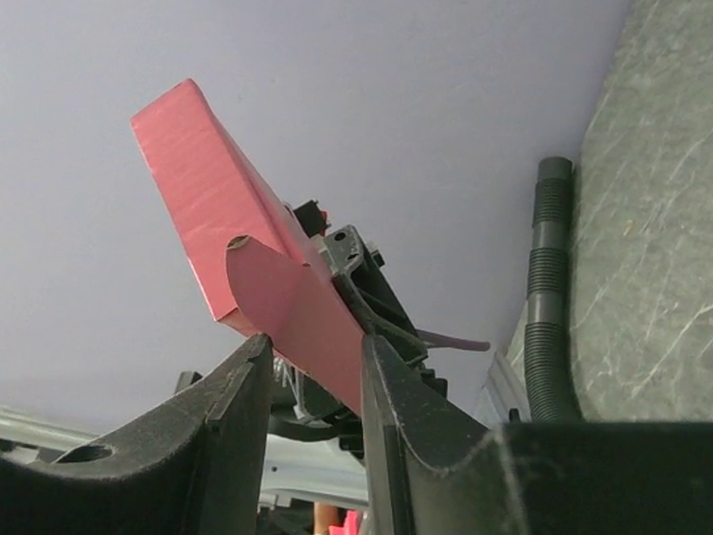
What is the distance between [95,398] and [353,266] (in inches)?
29.14

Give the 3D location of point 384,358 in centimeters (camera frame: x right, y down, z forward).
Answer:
(0.6, 1.8, 11.6)

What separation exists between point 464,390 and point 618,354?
367 millimetres

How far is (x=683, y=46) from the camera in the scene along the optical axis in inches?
22.73

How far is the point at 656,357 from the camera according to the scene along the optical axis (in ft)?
1.66

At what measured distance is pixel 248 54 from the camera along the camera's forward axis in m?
0.74

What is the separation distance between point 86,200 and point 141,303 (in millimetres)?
167

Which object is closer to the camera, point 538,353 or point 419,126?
point 538,353

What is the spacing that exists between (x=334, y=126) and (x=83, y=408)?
23.23 inches

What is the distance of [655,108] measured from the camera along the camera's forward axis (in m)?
0.60

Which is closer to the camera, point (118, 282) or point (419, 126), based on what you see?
point (419, 126)

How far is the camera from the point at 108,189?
0.79 meters

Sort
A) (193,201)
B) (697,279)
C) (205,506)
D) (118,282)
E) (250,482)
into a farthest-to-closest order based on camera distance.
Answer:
(118,282)
(697,279)
(193,201)
(250,482)
(205,506)

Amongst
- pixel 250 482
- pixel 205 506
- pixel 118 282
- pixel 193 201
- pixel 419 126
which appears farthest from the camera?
pixel 118 282

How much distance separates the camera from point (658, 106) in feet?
1.97

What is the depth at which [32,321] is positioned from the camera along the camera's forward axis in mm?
847

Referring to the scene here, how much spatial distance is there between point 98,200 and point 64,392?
12.62 inches

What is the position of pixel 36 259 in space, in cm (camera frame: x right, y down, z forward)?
(-46.8, -1.1, 81.8)

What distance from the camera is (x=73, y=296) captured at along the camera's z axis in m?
0.84

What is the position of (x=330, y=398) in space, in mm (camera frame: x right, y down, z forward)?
(-14, 68, 297)

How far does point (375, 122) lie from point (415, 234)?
16.5 cm

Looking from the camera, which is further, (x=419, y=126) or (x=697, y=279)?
(x=419, y=126)

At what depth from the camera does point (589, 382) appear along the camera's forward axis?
606mm
